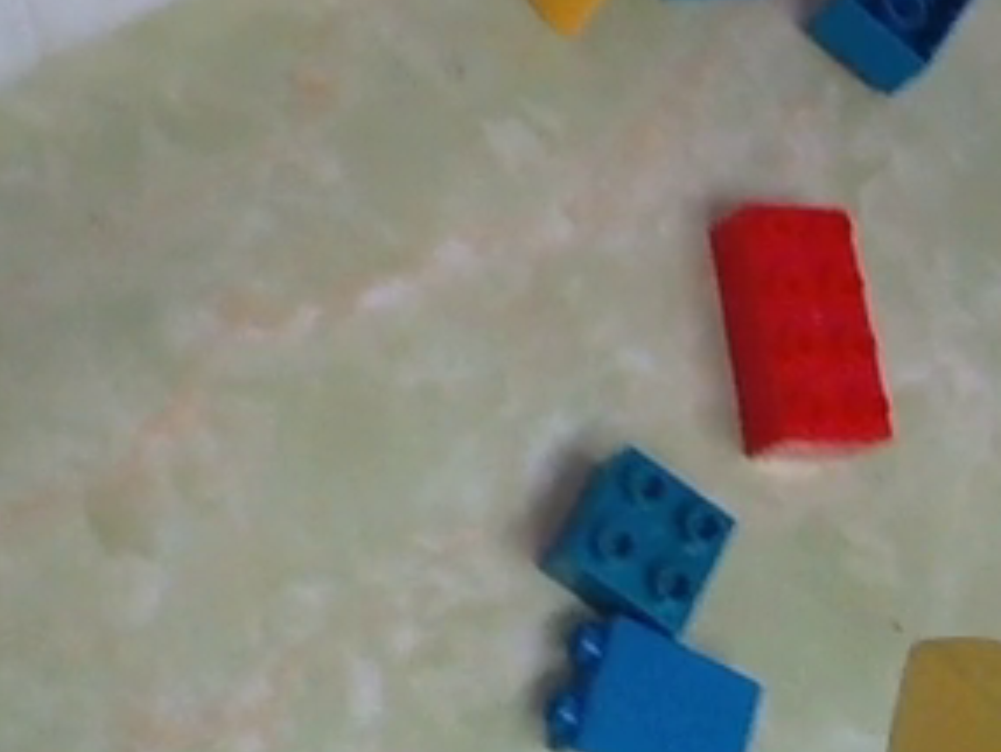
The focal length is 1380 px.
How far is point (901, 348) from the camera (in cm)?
37.7
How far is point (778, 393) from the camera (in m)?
0.341
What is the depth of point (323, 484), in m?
0.319
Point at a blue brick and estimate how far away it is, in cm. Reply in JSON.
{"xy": [642, 540], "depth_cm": 31.5}
